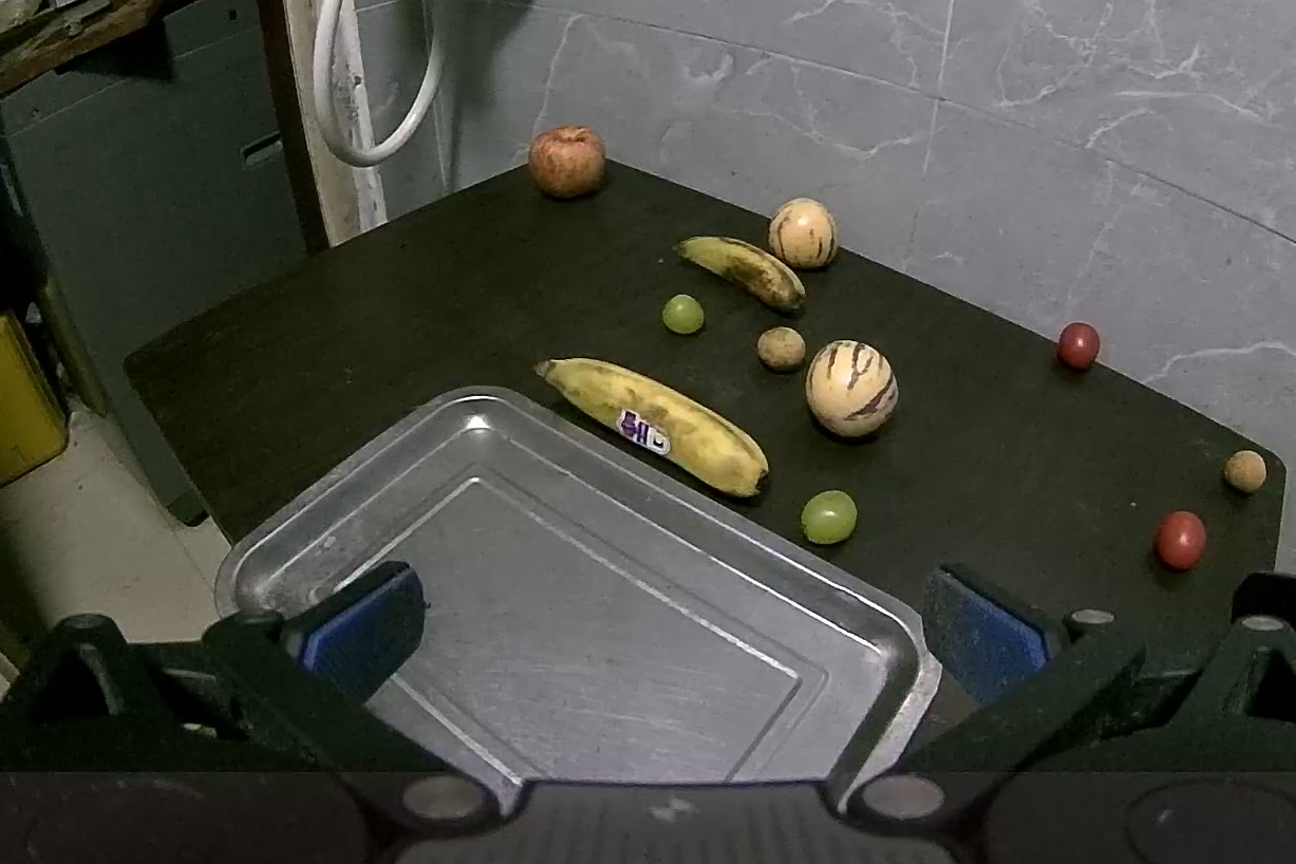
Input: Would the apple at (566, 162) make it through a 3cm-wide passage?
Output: no
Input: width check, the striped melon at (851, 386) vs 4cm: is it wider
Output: yes
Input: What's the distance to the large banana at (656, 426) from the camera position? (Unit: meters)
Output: Maybe 0.417m.
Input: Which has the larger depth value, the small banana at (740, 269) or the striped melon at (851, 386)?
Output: The small banana is the farther one.
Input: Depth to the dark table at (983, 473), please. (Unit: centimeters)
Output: I'd estimate 42.8cm.
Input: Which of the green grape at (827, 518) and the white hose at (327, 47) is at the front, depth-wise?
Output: Pretty sure it's the green grape.
